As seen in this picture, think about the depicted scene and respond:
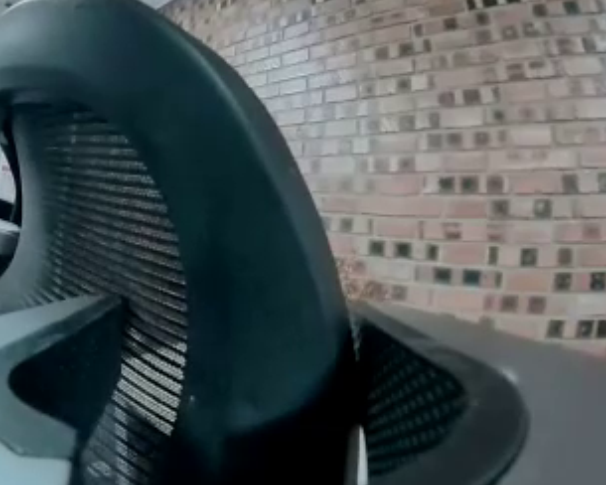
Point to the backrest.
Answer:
[191, 281]

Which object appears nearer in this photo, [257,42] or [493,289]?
[493,289]

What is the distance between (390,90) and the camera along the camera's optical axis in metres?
0.846

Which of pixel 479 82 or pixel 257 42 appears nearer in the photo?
pixel 479 82

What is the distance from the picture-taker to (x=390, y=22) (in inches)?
31.95

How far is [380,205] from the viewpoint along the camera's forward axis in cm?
90.1

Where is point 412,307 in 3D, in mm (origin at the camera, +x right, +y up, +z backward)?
(308, -188, -885)

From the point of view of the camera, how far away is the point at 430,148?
0.821 meters

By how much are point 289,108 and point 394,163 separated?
1.390ft

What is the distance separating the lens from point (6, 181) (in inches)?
59.67

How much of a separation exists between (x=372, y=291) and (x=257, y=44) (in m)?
1.021

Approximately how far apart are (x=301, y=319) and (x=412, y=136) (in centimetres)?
88.0

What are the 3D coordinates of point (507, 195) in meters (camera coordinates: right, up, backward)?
(0.540, 0.092, -0.747)

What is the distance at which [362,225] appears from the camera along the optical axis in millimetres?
931

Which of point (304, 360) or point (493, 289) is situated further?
point (493, 289)

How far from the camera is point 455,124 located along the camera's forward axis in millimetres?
780

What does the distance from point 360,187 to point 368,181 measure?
1.19 inches

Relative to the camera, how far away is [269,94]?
40.84 inches
